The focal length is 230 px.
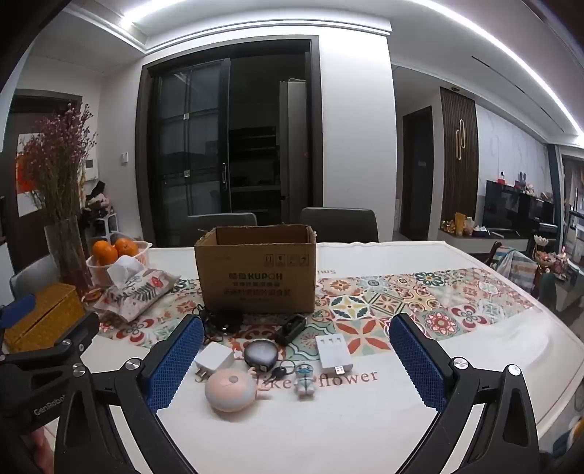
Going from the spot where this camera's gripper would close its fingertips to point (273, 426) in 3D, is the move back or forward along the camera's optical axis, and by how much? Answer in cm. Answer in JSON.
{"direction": "forward", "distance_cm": 8.6}

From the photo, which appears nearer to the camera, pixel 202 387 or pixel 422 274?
pixel 202 387

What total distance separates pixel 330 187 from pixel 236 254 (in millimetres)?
1344

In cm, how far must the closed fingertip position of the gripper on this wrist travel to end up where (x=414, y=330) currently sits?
6.8

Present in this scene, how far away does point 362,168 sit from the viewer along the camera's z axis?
1.555m

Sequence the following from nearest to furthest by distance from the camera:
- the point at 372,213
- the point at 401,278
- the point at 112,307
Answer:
the point at 112,307 < the point at 401,278 < the point at 372,213

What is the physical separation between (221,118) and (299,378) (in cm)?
181.6

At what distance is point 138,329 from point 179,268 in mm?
315

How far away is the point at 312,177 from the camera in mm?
1634

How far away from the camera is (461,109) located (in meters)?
1.894

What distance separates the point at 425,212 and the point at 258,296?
3241 mm

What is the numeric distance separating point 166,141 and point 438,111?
3.138 m

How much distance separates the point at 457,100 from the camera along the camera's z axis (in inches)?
73.19

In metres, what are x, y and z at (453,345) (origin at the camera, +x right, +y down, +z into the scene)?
(0.291, 0.174, 0.313)

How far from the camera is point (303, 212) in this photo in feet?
3.432

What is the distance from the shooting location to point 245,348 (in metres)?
0.321

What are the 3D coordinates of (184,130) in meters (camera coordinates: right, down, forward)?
(-0.919, -1.002, 1.504)

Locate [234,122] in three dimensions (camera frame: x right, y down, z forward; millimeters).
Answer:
(-843, -1767, 2649)

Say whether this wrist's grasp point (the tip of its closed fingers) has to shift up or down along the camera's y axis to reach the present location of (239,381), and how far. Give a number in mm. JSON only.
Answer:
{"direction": "down", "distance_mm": 132}

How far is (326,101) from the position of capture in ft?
4.491

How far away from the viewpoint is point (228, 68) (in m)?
1.331

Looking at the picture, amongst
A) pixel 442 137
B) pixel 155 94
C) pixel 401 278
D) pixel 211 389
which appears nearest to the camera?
pixel 211 389

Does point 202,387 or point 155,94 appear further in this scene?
point 155,94

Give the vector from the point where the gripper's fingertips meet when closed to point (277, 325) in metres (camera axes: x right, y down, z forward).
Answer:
(-0.035, 0.106, 0.286)

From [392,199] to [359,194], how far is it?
0.293 m

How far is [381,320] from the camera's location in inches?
16.23
